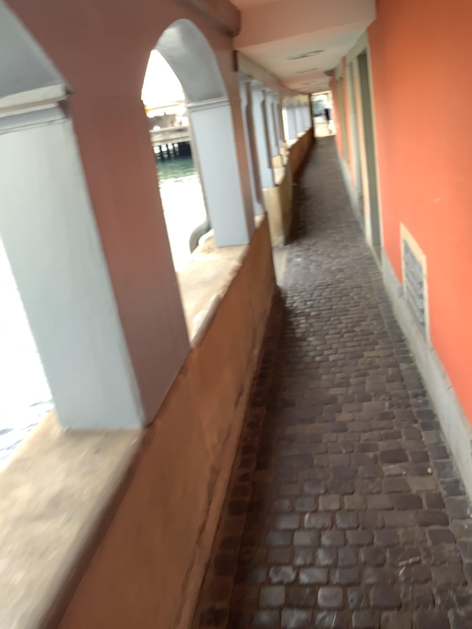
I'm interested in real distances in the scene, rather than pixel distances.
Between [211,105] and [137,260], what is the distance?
83.9 inches

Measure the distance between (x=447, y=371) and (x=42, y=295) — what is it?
175cm

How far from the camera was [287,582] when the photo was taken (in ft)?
6.01

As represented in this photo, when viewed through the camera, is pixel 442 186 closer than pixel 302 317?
Yes

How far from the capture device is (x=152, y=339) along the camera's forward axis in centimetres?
171

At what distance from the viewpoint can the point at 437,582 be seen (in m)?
1.73

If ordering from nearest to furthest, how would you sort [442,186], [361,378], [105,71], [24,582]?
1. [24,582]
2. [105,71]
3. [442,186]
4. [361,378]

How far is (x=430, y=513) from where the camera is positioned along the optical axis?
6.61ft

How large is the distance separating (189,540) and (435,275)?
1.61 meters

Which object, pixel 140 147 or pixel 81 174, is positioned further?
pixel 140 147

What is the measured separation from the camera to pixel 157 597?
1486 millimetres

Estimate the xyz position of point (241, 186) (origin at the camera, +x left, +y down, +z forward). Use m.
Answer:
(-0.04, -0.84, 3.65)

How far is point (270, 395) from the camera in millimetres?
3135

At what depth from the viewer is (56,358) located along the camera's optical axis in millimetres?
1574

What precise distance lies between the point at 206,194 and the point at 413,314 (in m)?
1.71

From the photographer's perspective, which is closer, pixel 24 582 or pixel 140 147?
pixel 24 582

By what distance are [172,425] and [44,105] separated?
1045 mm

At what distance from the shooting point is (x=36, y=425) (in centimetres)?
166

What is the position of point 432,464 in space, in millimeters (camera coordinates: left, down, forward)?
(-853, 677, 2279)

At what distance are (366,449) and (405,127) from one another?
1.65m

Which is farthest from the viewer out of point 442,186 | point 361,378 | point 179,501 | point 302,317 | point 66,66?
point 302,317

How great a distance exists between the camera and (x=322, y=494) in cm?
222

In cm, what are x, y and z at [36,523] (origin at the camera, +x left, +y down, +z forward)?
(46, 50, 123)
